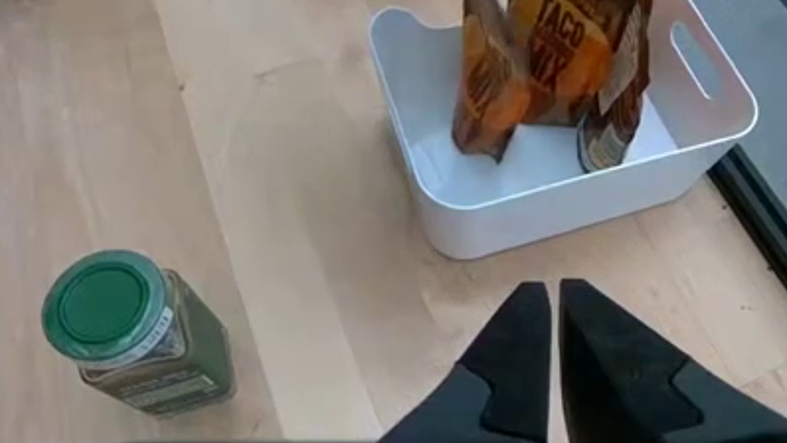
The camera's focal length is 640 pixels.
Is the brown packet at pixel 493,97 or is the dark green lid at pixel 107,295 the farther one from the camera?
the brown packet
Determine the physical width of the dark green lid at pixel 107,295. Roughly is fine.
~4 centimeters
